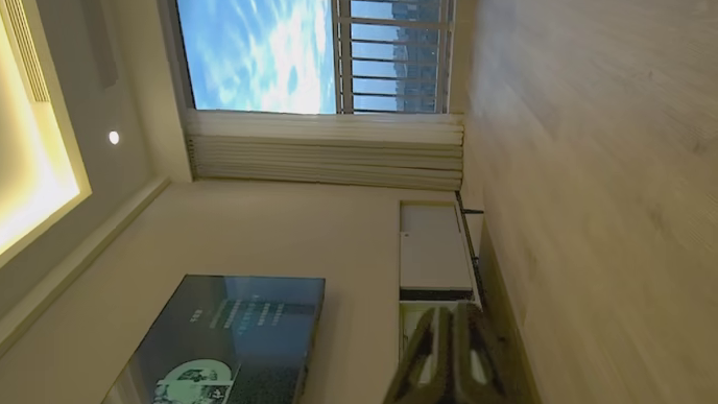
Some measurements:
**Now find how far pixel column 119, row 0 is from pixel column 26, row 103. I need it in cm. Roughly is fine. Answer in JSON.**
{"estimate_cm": 110}

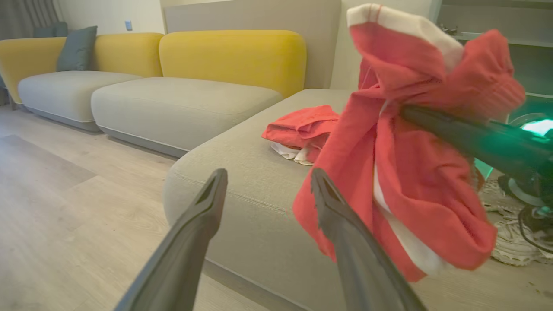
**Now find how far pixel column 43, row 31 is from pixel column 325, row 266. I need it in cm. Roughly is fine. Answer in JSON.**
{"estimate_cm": 392}

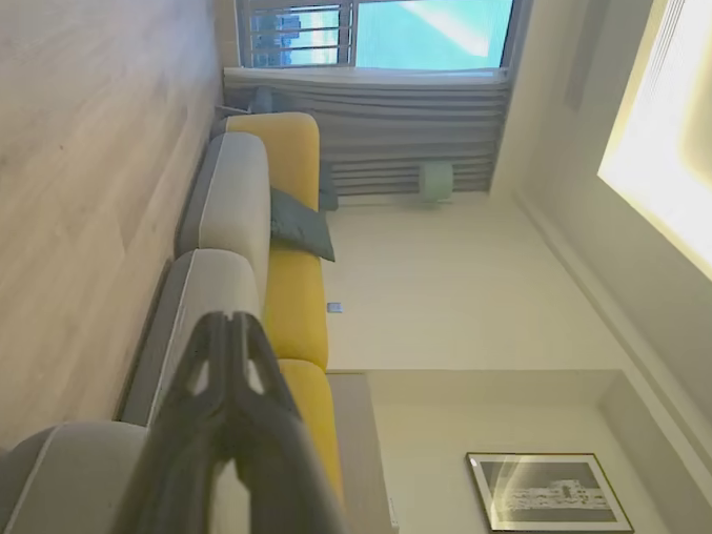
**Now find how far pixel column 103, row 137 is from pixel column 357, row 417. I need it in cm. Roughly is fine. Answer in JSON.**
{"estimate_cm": 181}

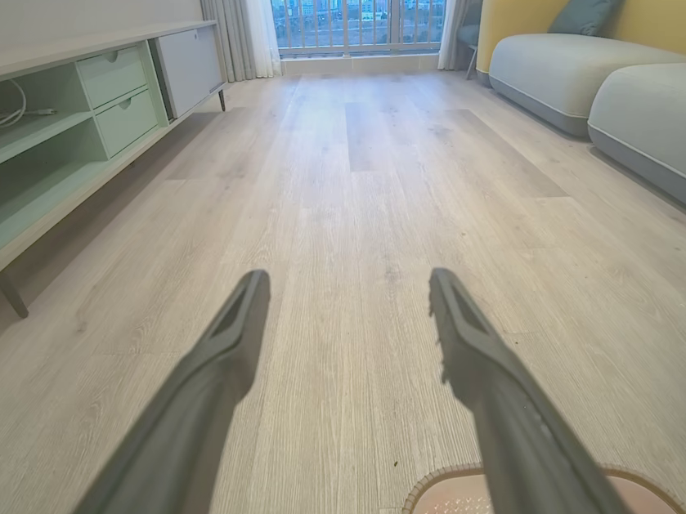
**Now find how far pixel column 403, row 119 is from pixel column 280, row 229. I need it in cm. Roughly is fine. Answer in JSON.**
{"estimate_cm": 135}

